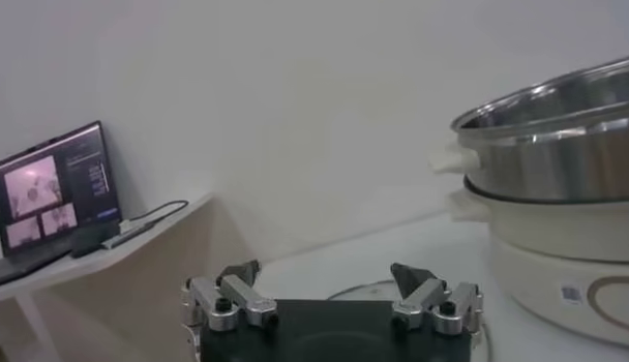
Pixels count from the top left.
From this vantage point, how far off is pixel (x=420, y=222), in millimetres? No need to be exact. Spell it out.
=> seven hundred nine millimetres
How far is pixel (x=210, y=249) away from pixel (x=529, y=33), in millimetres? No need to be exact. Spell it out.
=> eight hundred two millimetres
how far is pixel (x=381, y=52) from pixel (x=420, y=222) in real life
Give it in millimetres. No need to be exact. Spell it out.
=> three hundred fifty-three millimetres
